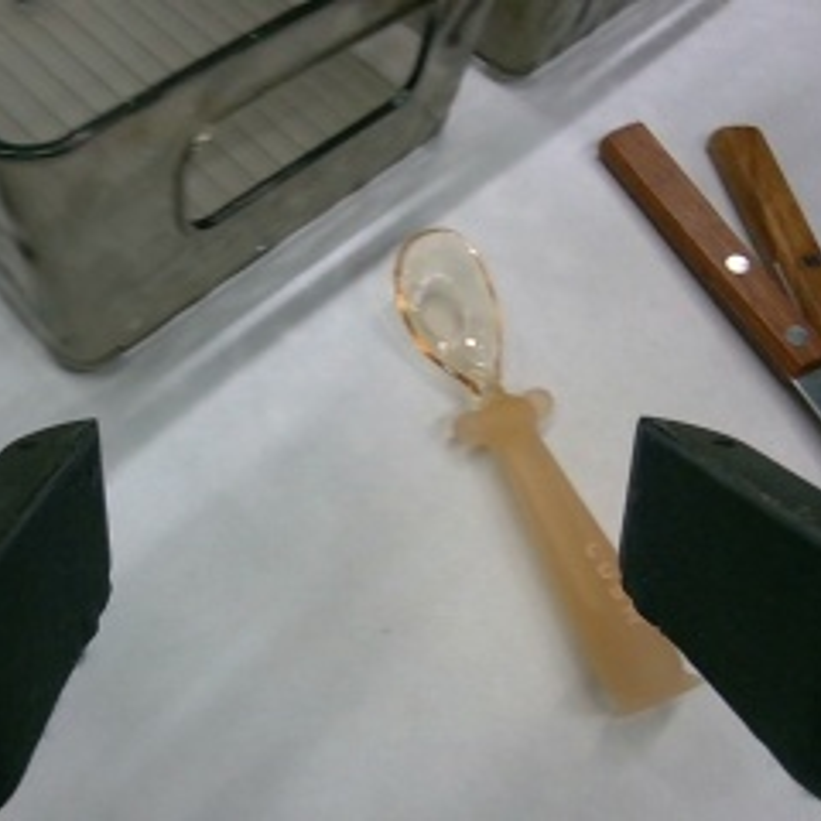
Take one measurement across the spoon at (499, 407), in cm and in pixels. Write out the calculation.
Real size ~ 14.0 cm
Endpoints: (412, 237), (652, 706)
Size in the image = sqrt((652 - 412)**2 + (706 - 237)**2) = 527 px
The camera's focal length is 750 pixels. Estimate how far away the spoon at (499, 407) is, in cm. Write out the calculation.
Depth = focal length * real size / size in the image = 750 * 14.0 / 527 = 19.9 cm
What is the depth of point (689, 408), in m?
0.211
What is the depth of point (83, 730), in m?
0.154
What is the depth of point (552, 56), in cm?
26.6
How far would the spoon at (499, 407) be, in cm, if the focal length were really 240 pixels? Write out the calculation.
Depth = focal length * real size / size in the image = 240 * 14.0 / 527 = 6.4 cm
